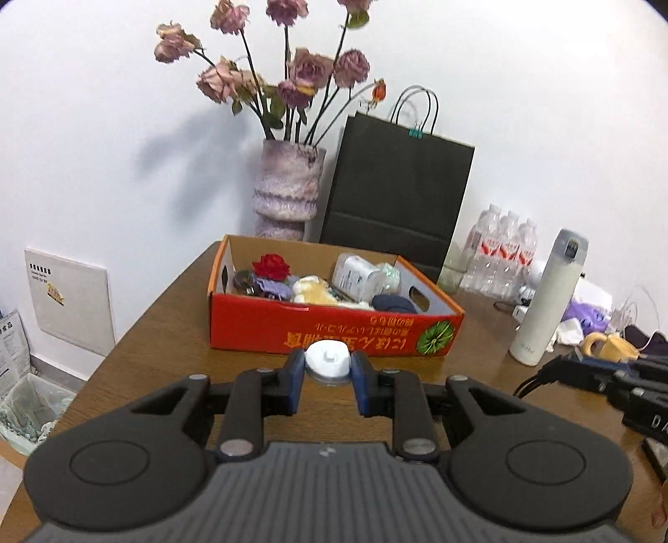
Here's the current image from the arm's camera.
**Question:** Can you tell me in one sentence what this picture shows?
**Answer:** A black gripper holds a small round white object above a wooden table that has an open red box, a vase of flowers, a black bag and several bottles on it.

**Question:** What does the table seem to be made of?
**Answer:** It seems to be made of wood or a wood-look material.

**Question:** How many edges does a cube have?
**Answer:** 12 edges

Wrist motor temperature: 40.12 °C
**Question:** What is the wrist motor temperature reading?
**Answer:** 40.12 °C

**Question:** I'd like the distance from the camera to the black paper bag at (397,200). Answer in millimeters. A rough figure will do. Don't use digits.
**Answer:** five hundred eighty-two millimetres

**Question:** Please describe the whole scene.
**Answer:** A brown table stands against a white wall, with a vase of dusty pink flowers and a black bag with handles toward the back. In front of them is an open red box filled with assorted small items, and to the right are clear plastic bottles, a pale thermos and some clutter. A black gripper in the foreground holds a small white object, and a lined waste bin is at the left.

